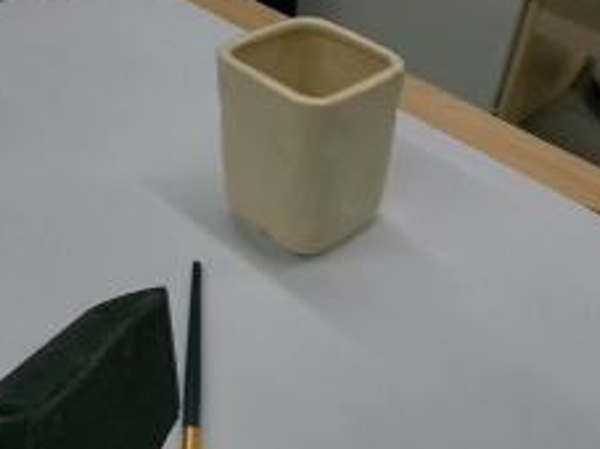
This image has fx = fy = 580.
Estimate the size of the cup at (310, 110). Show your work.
Physical span ~ 13.7 cm
Endpoints: (310, 17), (310, 254)
Span in pixels = 254 - 17 = 237 px
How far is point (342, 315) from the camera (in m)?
0.32
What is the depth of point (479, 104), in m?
1.63
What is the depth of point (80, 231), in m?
0.34
